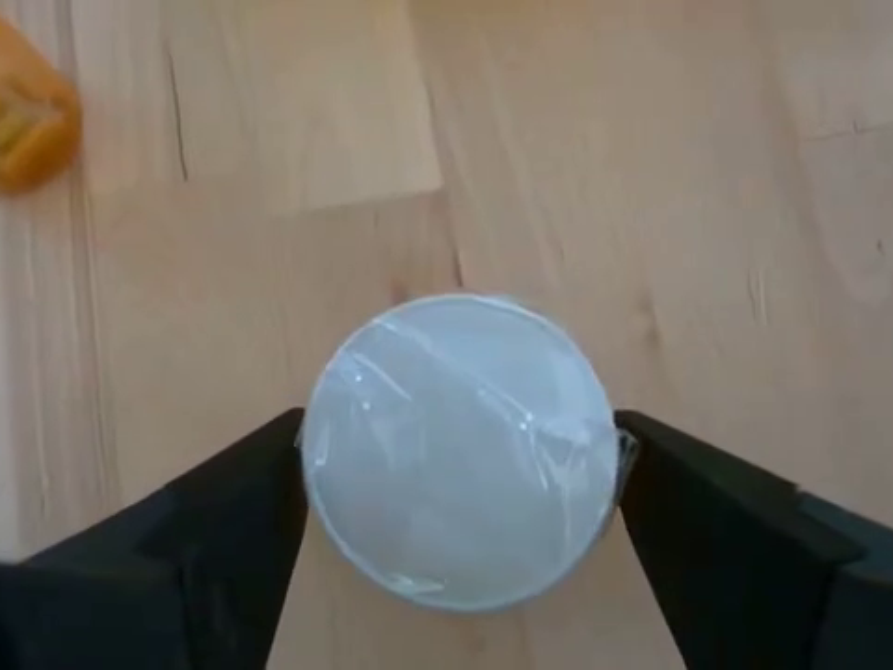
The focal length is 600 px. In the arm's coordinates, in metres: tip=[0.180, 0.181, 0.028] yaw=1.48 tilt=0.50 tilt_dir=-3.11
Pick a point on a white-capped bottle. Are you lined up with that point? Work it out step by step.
White-capped bottle: pixel (458, 449)
Where the gripper would land: (469, 434)
Gap right in the image ≈ -0.003 m
Gap up in the image ≈ -0.001 m
Image right, in the arm's axes = (cos(yaw), sin(yaw)) = (cos(1.48), sin(1.48)) = (0.091, 0.996)
Image up, in the arm's axes = (-sin(yaw), cos(yaw)) = (-0.996, 0.091)
Move = gap right * image right + gap up * image up = -0.003 * (0.091, 0.996) + (-0.001) * (-0.996, 0.091) = (0.001, -0.003) m
Goal = tip + move = (0.180, 0.181) + (0.001, -0.003) = (0.181, 0.178) m
Distance to move = sqrt(0.001^2 + (-0.003)^2) = 0.003 m
Lined up (within 0.02 m)? 0.003 < 0.02, so yes
